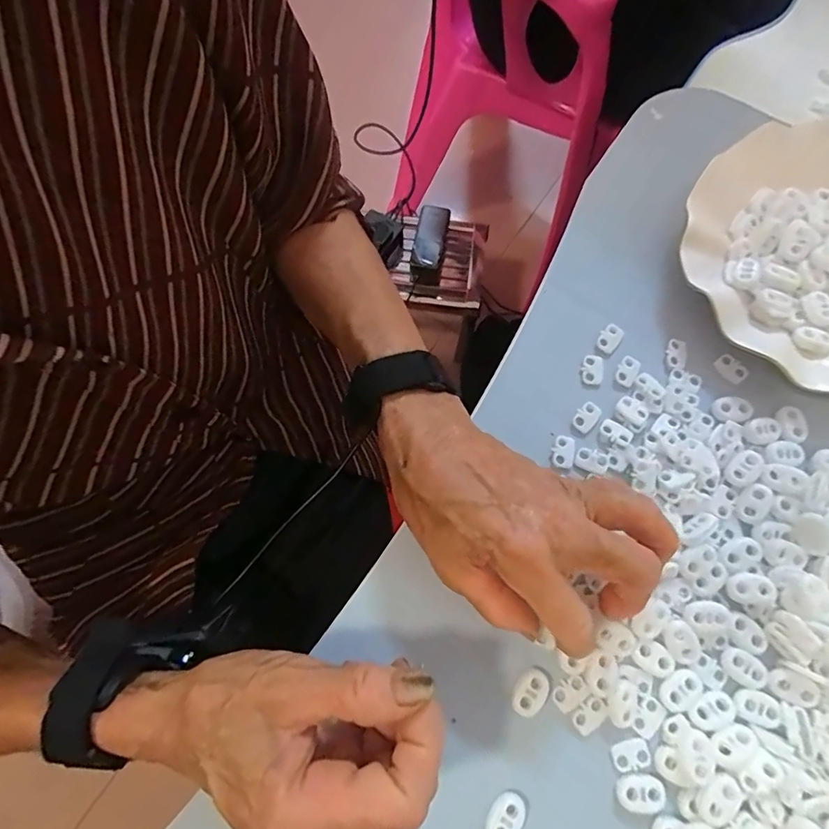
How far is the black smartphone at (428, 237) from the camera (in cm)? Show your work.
Opposite edges: (436, 205), (424, 269)
Real span parallel to the image plane ≈ 12.2 cm
Apparent span = √((436 - 424)² + (269 - 205)²) = 65 px
Focal length ≈ 500 px
Depth = focal length × real span / apparent span = 500 × 12.2 / 65 = 93.8 cm
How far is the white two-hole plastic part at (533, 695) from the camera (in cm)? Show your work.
Opposite edges: (531, 668), (530, 717)
Real span parallel to the image plane ≈ 2.4 cm
Apparent span = √((531 - 530)² + (717 - 668)²) = 49 px
Depth = focal length × real span / apparent span = 500 × 2.4 / 49 = 24.5 cm
